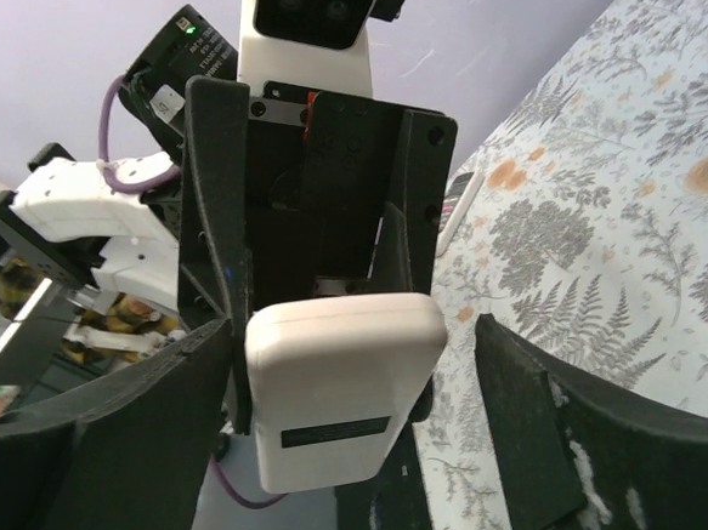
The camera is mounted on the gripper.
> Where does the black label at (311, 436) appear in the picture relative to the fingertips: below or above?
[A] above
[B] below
B
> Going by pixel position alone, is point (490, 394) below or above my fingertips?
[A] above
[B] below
B
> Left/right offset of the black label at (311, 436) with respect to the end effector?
left: 0.5 inches
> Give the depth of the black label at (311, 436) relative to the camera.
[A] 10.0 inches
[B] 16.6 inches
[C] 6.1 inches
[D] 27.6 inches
C
